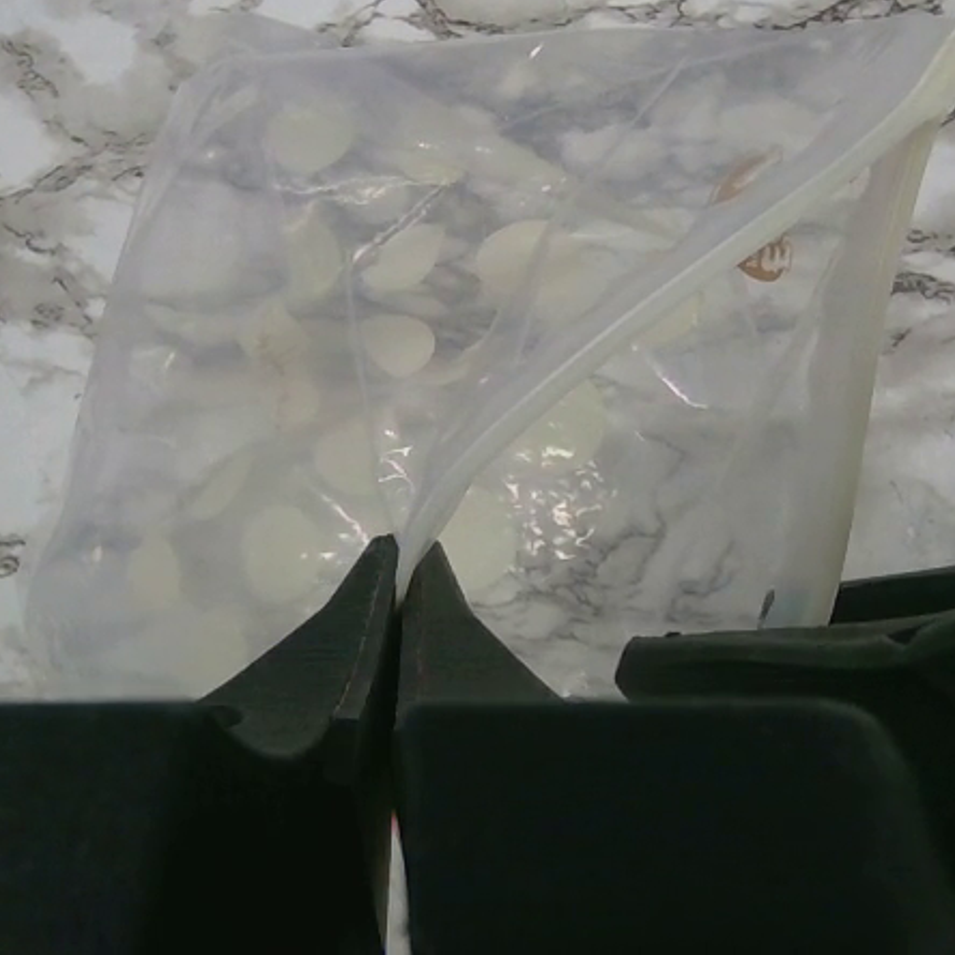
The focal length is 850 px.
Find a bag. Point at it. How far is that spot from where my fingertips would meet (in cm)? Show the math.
Where the fingertips would meet: at (407, 556), depth ≈ 14.9 cm
Bag: at (528, 300), depth ≈ 32.1 cm
Ahead = object depth − fingertip depth = 32.1 − 14.9 = 17.2 cm
Right of the fingertips ≈ 3.8 cm
Down from the fingertips ≈ -7.6 cm
Distance = √(ahead² + right² + down²) = √(17.2² + 3.8² + (-7.6)²) = 19.2 cm
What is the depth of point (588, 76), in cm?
32.3
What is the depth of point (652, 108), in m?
0.317
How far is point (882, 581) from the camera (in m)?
0.178
